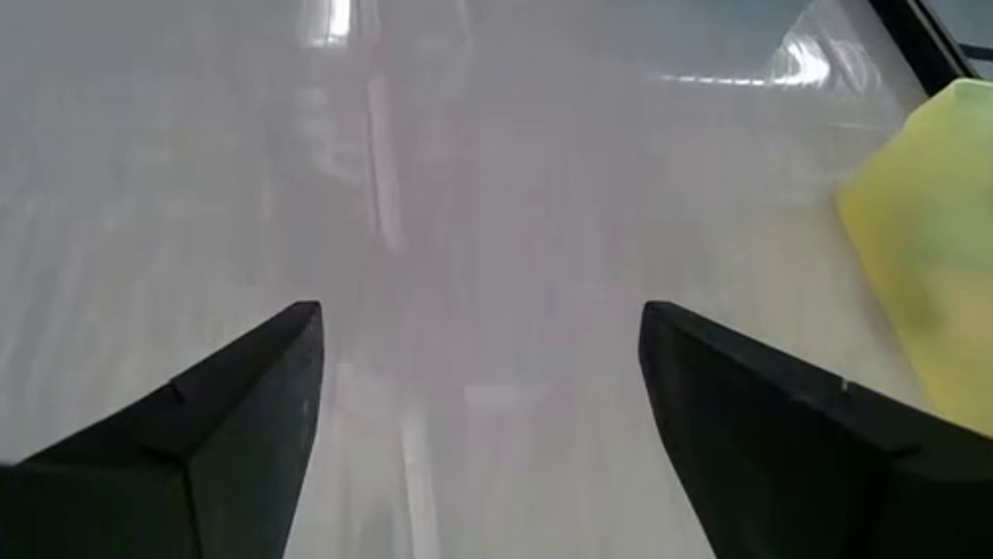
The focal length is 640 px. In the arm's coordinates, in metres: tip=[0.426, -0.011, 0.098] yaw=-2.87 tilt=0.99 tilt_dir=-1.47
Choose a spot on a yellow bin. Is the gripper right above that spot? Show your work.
Yellow bin: at (944, 200)
Where the gripper would land: (367, 474)
Offset right in the picture ≈ 0.215 m
Offset up in the picture ≈ 0.103 m
Picture right, in the arm's axes = (cos(yaw), sin(yaw)) = (cos(-2.87), sin(-2.87)) = (-0.963, -0.268)
Picture up, in the arm's axes = (-sin(yaw), cos(yaw)) = (0.268, -0.963)
Move = offset right · picture right + offset up · picture up = 0.215 · (-0.963, -0.268) + 0.103 · (0.268, -0.963) = (-0.179, -0.157) m
Target = tip + move = (0.426, -0.011) + (-0.179, -0.157) = (0.247, -0.168) m
Distance to move = √((-0.179)² + (-0.157)²) = 0.238 m
Lined up (within 0.02 m)? 0.238 ≥ 0.02, so no
